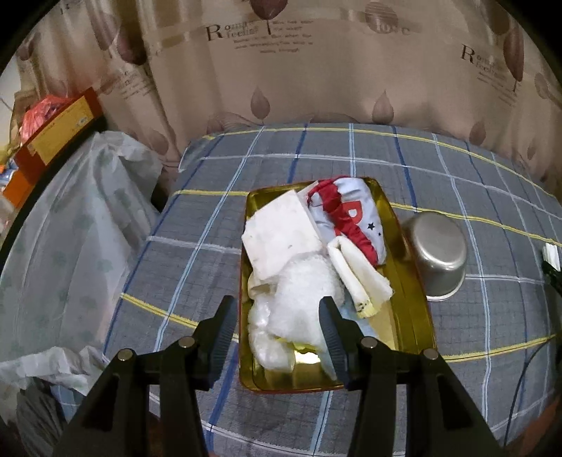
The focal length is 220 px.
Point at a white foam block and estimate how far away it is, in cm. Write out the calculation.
Location: (281, 230)
Endpoints: (247, 254), (310, 217)
Apparent span = sqrt((310 - 247)**2 + (254 - 217)**2) = 73 px
True span ~ 7.1 cm
Distance from the camera = focal length * true span / apparent span = 220 * 7.1 / 73 = 21.4 cm
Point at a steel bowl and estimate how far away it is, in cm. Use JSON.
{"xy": [438, 242], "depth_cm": 20.0}
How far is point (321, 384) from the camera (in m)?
0.175
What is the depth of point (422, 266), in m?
0.199
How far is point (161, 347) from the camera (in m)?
0.217
